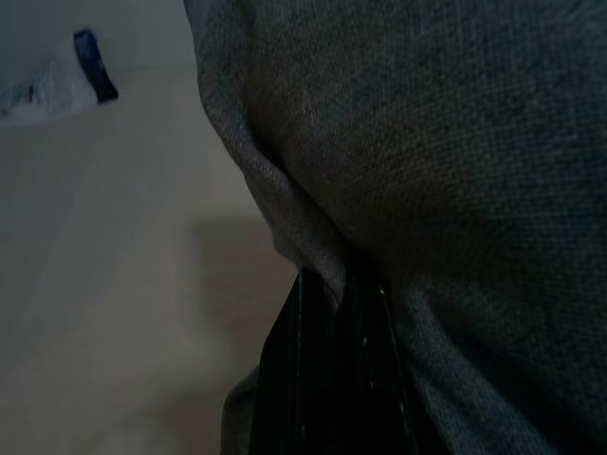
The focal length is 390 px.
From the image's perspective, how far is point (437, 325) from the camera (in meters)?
0.07

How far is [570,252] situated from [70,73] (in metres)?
0.94

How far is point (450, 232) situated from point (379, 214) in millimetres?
13

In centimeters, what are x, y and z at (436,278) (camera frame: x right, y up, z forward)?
(2.3, -0.9, 6.8)

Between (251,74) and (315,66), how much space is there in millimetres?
16

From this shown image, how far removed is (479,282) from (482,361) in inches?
0.62

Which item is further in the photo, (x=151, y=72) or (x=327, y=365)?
(x=151, y=72)

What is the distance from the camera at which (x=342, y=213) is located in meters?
0.08

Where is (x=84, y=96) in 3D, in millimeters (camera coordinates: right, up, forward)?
(-442, 260, 769)

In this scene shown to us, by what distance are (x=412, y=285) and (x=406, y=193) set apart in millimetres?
21

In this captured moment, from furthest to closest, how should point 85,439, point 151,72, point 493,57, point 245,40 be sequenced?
point 151,72 → point 85,439 → point 245,40 → point 493,57

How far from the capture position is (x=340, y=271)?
0.272 ft

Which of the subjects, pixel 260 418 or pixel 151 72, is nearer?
pixel 260 418

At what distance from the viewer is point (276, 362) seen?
6.9 cm

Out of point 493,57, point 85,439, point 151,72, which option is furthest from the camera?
point 151,72

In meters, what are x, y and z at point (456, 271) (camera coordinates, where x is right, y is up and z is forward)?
(0.026, -0.008, 0.065)

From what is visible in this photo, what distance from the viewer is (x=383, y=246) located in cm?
7.5

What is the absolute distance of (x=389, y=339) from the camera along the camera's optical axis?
0.07 m

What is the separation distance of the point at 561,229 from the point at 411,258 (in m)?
0.03

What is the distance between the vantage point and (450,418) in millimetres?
66

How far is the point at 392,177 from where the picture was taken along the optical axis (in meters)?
0.06

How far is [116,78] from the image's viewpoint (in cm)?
81.8

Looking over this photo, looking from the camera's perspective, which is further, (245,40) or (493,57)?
(245,40)
